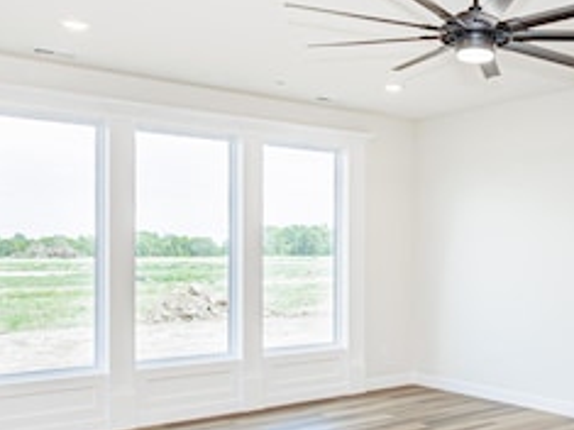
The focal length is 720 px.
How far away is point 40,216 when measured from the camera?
6010mm

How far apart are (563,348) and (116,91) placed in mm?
4188

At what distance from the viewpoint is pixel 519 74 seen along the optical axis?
5.45m

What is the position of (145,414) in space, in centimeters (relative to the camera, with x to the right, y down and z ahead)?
(-107, 160, 613)

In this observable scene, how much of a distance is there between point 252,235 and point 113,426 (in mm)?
1899

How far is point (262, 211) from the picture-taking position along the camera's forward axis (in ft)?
22.1

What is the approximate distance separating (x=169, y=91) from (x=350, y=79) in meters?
1.51

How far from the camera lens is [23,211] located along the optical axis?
5952 millimetres

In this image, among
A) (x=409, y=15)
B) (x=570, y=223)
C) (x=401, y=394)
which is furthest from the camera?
(x=401, y=394)

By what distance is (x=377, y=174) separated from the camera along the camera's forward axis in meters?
7.39

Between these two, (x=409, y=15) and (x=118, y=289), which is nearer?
(x=409, y=15)

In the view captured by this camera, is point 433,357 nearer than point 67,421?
No

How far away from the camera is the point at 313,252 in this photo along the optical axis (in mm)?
7094

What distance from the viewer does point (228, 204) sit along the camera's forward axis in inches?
263

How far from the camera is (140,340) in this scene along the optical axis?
624cm

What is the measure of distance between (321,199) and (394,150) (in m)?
0.98

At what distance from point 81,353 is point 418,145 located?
3.74 metres

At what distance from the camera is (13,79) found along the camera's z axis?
5.88 m

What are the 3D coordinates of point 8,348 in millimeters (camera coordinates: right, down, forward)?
(-1933, 987, 5853)

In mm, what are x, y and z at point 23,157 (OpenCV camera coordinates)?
(-1847, -404, 5991)

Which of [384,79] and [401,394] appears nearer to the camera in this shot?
[384,79]

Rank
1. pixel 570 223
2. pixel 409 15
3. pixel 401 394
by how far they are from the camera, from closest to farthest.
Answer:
pixel 409 15 → pixel 570 223 → pixel 401 394

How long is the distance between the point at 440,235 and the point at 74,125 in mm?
3416
